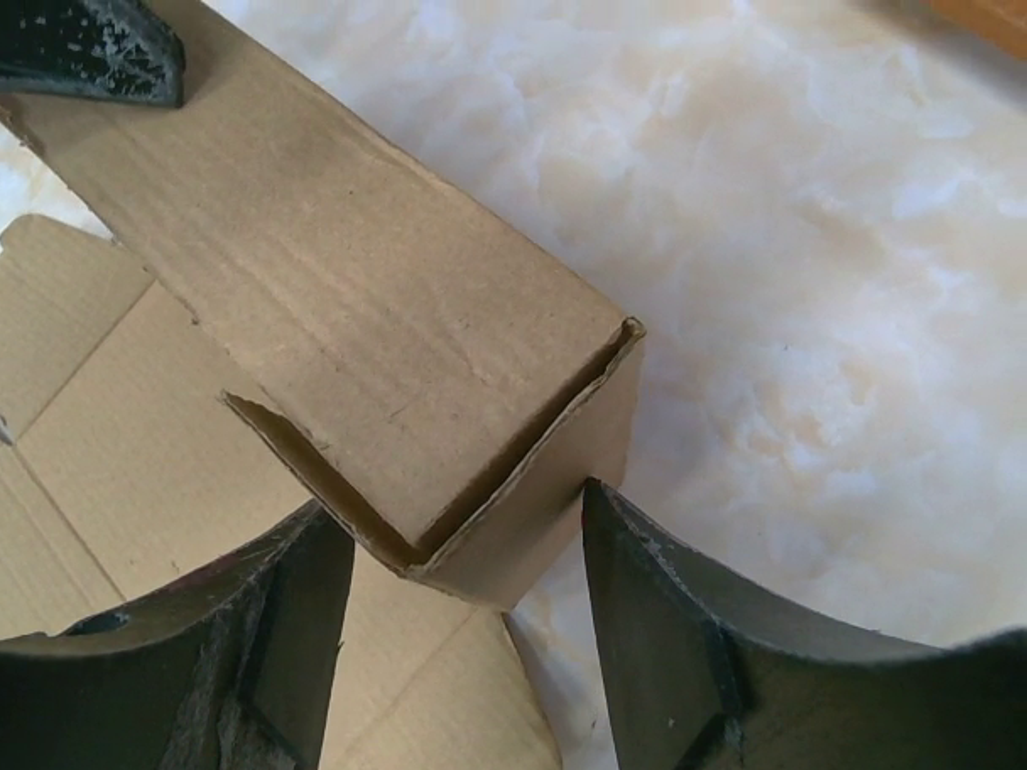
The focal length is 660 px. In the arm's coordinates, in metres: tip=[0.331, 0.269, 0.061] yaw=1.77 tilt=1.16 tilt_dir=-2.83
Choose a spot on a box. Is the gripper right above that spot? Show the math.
Box: pixel (443, 380)
Going straight down, the gripper lands at: (469, 500)
Error right in the picture ≈ 0.010 m (measured in the arm's xy plane; from this camera angle, the point appears left of the landing spot)
Error up in the picture ≈ 0.012 m
Picture right, in the arm's axes = (cos(yaw), sin(yaw)) = (cos(1.77), sin(1.77)) = (-0.198, 0.980)
Picture up, in the arm's axes = (-sin(yaw), cos(yaw)) = (-0.980, -0.198)
Move = error right × picture right + error up × picture up = 0.010 × (-0.198, 0.980) + 0.012 × (-0.980, -0.198) = (-0.014, 0.007) m
Target = tip + move = (0.331, 0.269) + (-0.014, 0.007) = (0.317, 0.276) m
Length of the move = √((-0.014)² + 0.007²) = 0.016 m
Lined up (within 0.02 m)? 0.016 < 0.02, so yes
